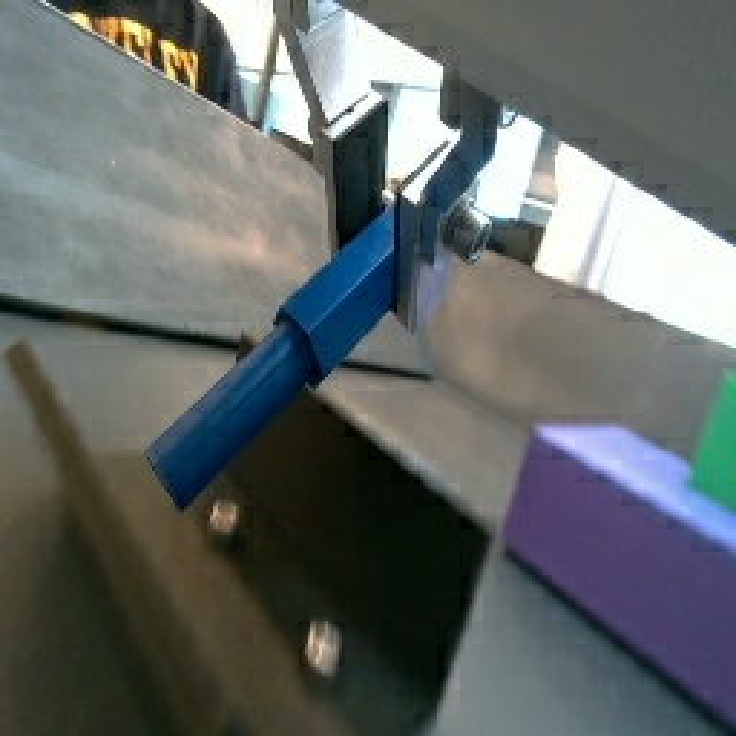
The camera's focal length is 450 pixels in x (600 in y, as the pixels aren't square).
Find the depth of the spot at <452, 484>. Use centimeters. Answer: 29.8
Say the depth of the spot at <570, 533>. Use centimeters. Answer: 21.7
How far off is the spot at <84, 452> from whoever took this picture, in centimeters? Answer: 9.7
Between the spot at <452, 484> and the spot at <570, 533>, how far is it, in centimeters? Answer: 9.1
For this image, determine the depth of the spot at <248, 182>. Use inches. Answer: 17.5
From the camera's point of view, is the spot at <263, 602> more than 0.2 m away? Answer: no
